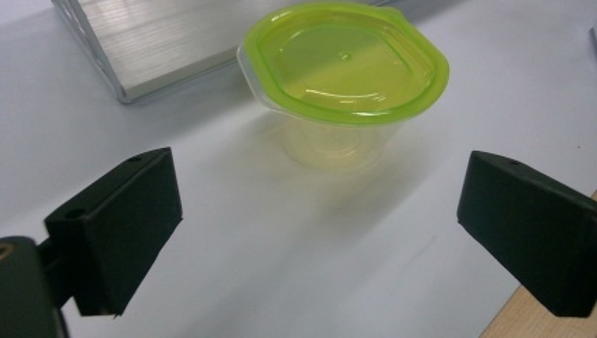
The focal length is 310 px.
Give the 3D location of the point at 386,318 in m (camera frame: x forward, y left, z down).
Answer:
(0.146, -0.042, 0.072)

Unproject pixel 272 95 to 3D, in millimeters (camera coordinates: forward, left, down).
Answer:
(143, 12, -35)

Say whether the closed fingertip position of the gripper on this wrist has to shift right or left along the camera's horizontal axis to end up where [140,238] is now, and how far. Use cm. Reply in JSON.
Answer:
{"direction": "left", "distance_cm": 4.9}

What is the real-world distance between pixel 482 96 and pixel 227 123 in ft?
0.678

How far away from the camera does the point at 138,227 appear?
2.95 inches

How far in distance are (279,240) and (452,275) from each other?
94 millimetres

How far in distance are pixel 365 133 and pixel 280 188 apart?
75 millimetres

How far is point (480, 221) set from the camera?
3.42 inches

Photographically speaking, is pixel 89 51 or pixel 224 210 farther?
pixel 89 51

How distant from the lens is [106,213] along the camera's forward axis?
0.065 metres

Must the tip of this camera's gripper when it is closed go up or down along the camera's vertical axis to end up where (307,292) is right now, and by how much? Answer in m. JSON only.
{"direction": "down", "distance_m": 0.058}

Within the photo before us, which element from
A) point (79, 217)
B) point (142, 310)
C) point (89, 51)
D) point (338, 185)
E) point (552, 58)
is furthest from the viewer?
point (552, 58)

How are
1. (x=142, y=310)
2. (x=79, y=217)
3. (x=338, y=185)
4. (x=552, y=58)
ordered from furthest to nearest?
(x=552, y=58)
(x=338, y=185)
(x=142, y=310)
(x=79, y=217)

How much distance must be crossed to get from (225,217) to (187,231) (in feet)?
0.069

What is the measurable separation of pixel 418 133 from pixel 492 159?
142mm

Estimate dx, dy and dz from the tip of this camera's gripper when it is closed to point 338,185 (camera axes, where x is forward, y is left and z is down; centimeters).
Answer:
(7.7, -1.5, 0.8)

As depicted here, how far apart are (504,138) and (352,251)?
0.501 ft

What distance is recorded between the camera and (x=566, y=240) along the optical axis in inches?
2.53

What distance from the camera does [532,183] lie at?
0.236ft

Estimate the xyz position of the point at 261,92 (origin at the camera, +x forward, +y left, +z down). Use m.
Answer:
(0.148, 0.018, -0.037)

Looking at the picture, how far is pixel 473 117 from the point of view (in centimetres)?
23.5

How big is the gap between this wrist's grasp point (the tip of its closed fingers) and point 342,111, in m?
0.042

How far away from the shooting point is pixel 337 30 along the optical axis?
18.3 centimetres

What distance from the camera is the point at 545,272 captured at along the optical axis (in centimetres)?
6.9

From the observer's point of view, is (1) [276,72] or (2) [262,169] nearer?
(1) [276,72]

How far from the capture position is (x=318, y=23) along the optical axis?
0.184m
